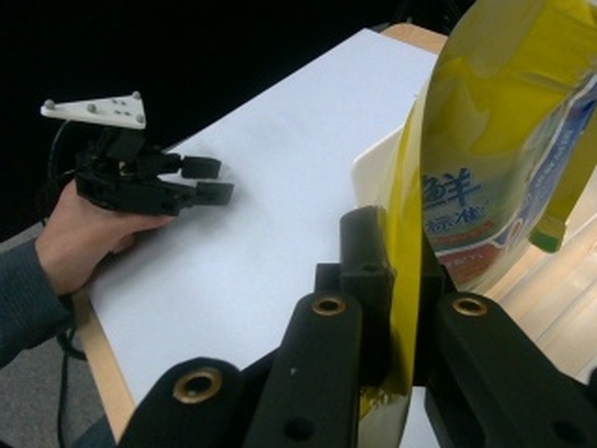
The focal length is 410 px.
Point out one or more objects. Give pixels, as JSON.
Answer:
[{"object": "yellow pouch", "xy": [489, 157]}]

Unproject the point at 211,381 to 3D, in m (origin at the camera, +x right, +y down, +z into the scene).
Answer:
(-0.012, 0.023, 0.059)

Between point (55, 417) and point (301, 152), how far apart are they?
3.460 ft

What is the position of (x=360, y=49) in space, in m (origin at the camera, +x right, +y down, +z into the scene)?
(0.091, -0.252, 0.578)

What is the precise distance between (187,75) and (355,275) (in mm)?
948

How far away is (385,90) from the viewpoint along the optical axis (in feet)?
1.655

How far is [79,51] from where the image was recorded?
2.606 ft

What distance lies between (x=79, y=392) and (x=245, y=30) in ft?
3.321

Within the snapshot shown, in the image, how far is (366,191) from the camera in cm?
32.1

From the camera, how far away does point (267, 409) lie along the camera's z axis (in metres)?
0.051

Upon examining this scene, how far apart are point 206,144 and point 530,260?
1.299 ft

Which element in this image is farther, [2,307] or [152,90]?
[152,90]

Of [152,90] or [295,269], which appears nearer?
[295,269]

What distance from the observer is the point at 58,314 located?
37.8 centimetres

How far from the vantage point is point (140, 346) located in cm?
36.9

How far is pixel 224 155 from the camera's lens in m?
0.505

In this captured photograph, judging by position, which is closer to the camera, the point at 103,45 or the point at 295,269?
the point at 295,269

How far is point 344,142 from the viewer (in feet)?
1.520
